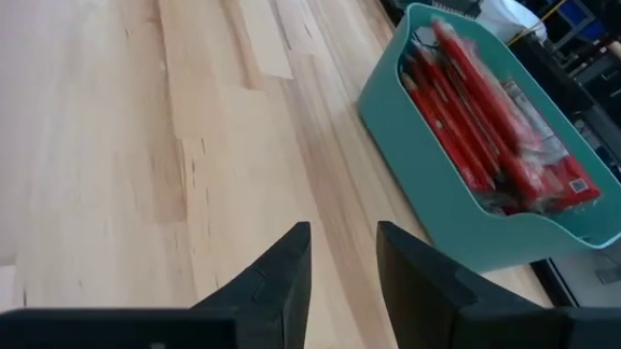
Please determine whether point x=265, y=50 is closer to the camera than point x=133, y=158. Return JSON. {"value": false}
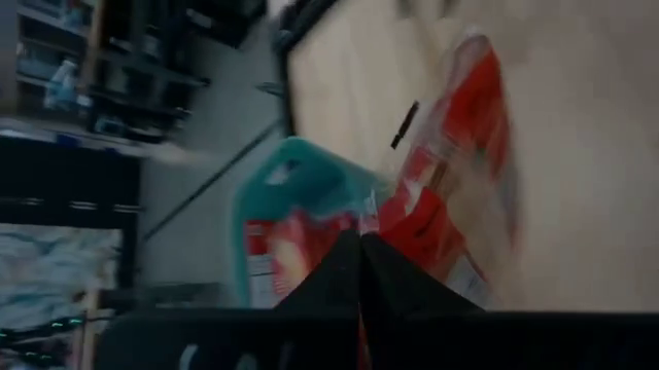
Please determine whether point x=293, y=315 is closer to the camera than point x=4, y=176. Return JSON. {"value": true}
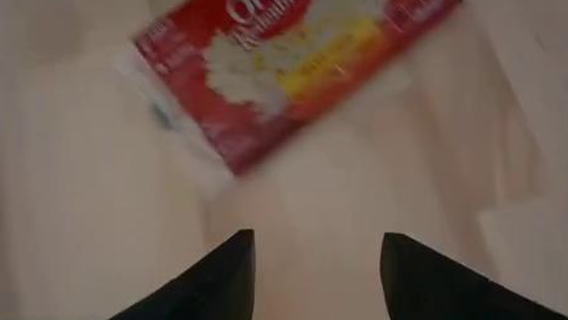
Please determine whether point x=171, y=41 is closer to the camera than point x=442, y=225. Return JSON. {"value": false}
